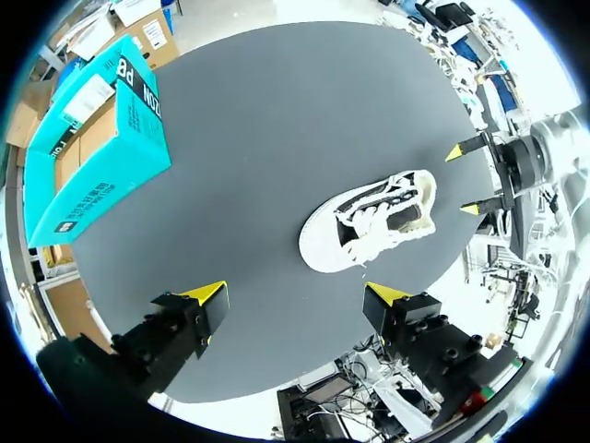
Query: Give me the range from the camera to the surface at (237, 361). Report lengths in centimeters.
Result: 27
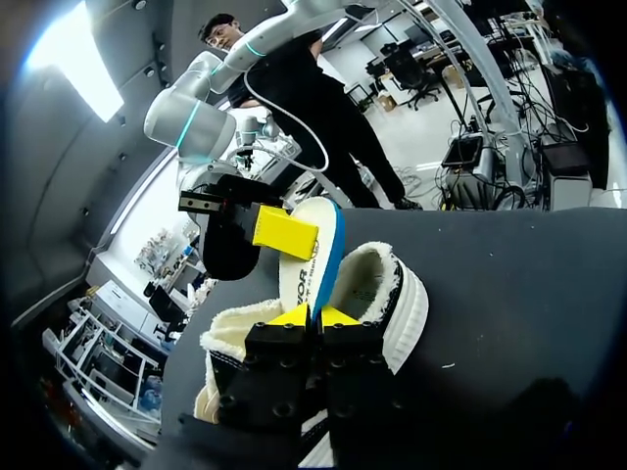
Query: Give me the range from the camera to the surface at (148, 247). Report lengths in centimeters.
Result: 359
